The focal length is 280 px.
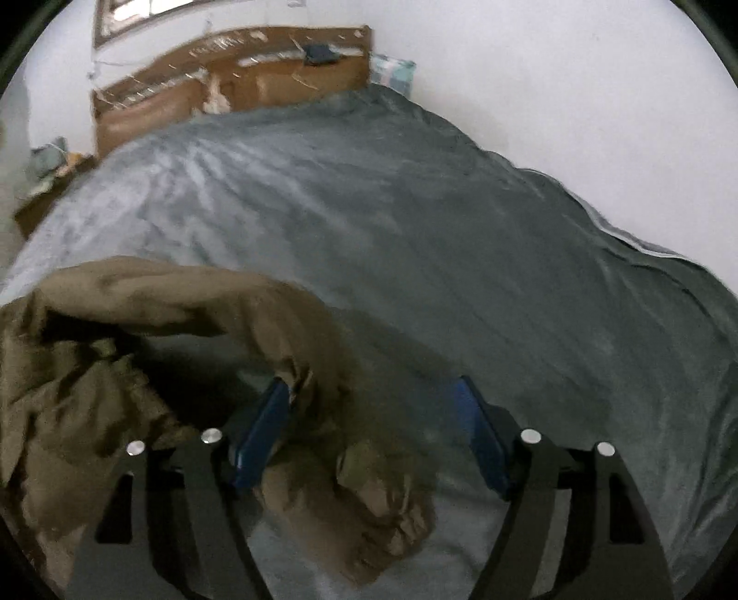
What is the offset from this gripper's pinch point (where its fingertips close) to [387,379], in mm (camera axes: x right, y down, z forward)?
(18, 37, 152)

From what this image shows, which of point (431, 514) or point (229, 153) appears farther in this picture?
point (229, 153)

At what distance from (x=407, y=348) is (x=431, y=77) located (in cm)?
132.1

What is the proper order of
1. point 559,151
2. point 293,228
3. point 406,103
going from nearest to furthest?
1. point 293,228
2. point 559,151
3. point 406,103

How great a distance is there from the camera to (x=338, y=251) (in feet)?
1.404

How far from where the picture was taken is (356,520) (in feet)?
0.575

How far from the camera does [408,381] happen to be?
280 millimetres

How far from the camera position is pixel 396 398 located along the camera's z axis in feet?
0.873

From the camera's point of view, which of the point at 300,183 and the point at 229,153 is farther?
the point at 229,153

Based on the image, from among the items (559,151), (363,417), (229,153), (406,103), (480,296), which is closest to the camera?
(363,417)

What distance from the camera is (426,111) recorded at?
1.065 m

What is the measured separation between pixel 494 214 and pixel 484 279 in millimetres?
211

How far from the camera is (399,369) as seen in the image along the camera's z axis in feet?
0.951

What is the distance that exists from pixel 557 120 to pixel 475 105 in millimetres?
383

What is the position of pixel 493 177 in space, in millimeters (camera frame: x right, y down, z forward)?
(333, -344, 654)

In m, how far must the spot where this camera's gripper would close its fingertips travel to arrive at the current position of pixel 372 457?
0.124

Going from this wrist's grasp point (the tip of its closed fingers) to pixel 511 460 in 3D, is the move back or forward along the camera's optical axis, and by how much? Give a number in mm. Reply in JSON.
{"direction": "back", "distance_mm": 63}

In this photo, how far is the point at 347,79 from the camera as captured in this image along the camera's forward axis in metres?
1.345

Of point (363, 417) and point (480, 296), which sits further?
point (480, 296)

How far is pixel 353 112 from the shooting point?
1115 mm

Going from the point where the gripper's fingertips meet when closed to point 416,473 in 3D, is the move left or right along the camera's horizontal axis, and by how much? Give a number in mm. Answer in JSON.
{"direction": "right", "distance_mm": 40}

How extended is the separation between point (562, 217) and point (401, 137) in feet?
1.979

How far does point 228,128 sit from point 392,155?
33.70 inches

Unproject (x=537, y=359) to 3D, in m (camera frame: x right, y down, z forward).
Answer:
(0.207, 0.066, 0.301)

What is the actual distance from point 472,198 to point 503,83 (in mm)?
585

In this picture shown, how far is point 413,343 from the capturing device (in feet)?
1.035

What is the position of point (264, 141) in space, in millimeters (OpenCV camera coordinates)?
(-371, -588, 849)
